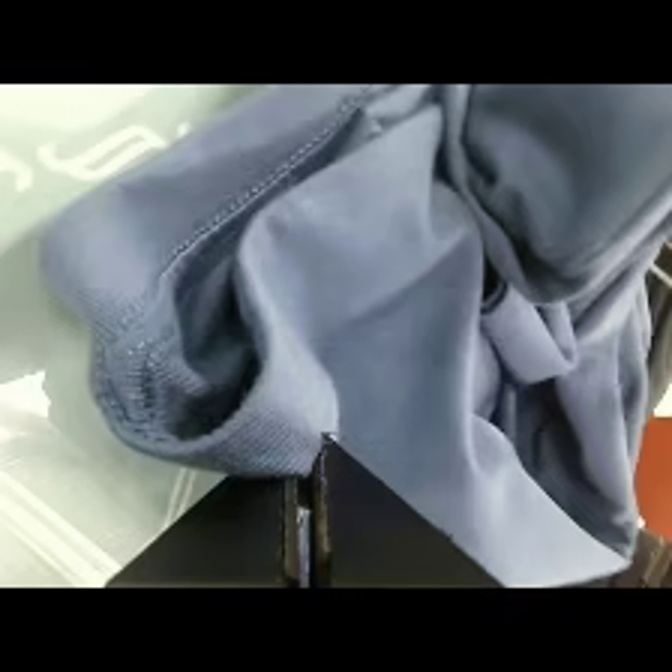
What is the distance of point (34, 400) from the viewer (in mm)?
164

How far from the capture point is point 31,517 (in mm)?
176

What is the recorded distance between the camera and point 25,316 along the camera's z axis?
0.506 feet

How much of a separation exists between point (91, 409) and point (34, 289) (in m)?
0.038

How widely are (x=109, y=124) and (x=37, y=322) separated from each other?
45 mm

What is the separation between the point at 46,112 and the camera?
14.1 centimetres

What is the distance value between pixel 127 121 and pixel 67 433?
7.5cm

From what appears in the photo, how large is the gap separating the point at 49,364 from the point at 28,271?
0.024 meters

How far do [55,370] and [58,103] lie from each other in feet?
0.194

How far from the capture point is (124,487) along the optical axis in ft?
0.649

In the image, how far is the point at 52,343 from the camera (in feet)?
0.532

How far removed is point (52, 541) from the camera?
185mm

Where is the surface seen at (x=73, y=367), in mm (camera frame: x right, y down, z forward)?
(-56, 5, 169)

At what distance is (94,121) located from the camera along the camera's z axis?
0.150m

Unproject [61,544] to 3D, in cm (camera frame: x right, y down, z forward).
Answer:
(-6.5, 5.1, 18.7)

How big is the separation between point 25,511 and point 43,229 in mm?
70

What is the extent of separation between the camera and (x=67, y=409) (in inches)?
6.80

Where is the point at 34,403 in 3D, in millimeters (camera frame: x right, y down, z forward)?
(-64, 13, 164)
